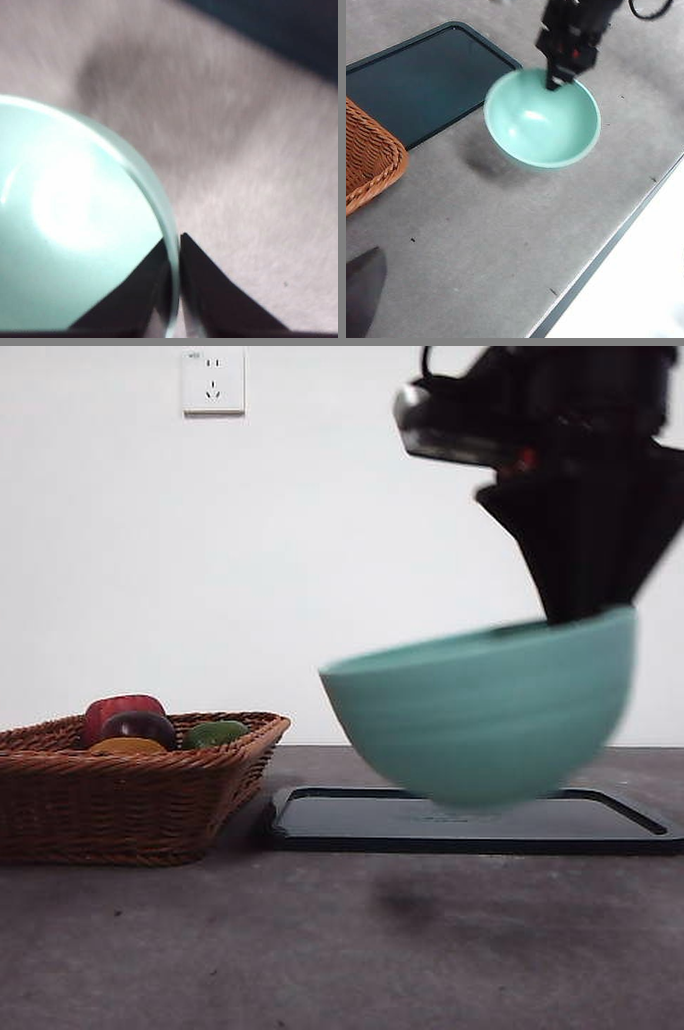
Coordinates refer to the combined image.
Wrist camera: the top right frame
<question>Is the gap between the fingertips and the bowl located at (542, 118) smaller than 90 cm? Reply YES or NO.</question>
<answer>YES</answer>
<question>Is the gap between the fingertips and the basket located at (362, 135) smaller than 70 cm? Reply YES or NO.</question>
<answer>YES</answer>
